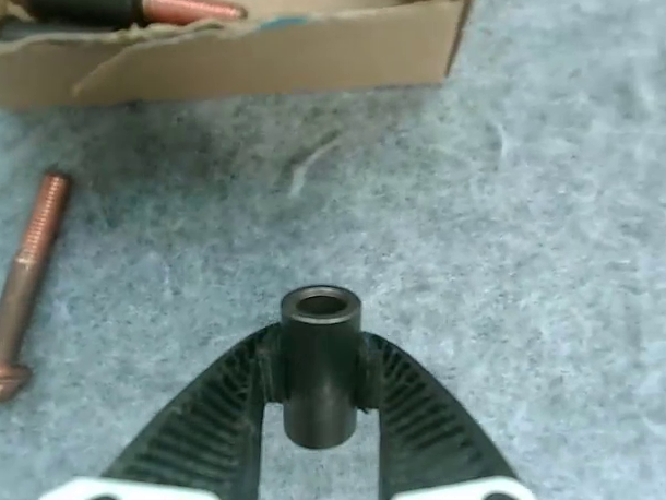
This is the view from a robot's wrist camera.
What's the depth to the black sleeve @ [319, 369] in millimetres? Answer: 111
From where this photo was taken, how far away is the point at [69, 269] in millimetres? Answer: 167
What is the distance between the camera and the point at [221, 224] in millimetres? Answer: 161
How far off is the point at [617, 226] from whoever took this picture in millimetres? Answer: 144
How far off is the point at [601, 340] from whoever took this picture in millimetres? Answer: 144
